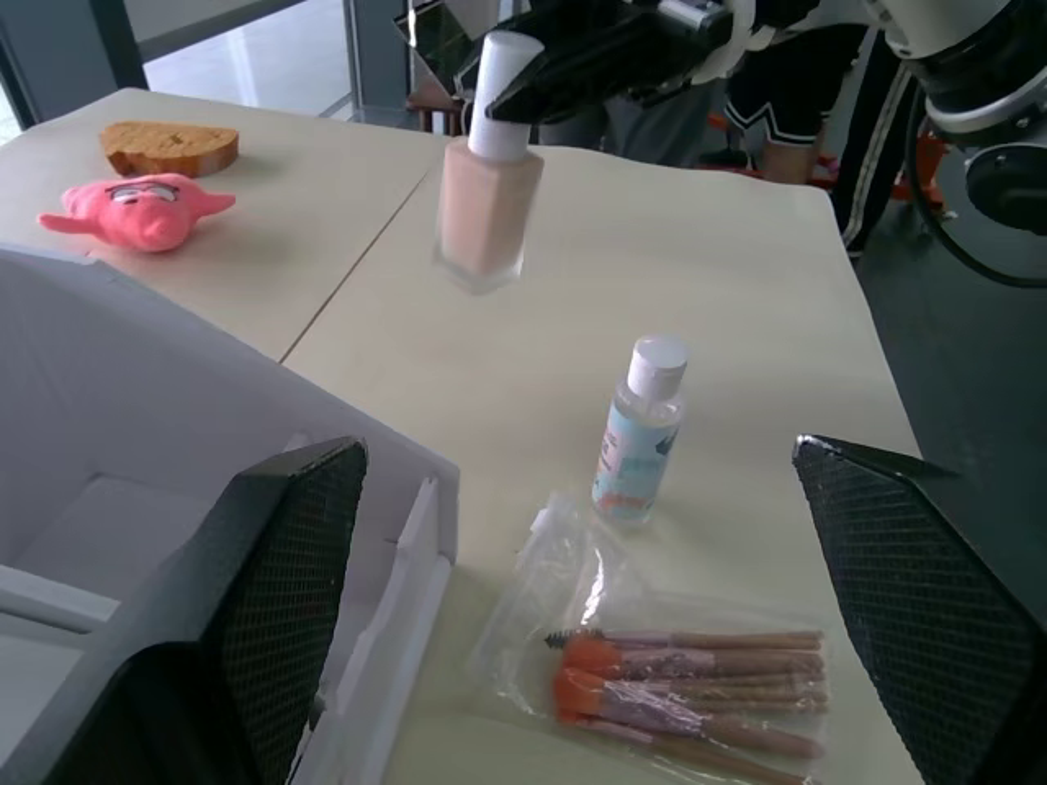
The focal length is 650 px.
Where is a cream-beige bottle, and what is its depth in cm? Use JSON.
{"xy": [493, 172], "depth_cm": 26.1}
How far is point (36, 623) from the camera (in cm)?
13.6
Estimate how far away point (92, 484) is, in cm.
27.4
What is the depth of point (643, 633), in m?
0.27
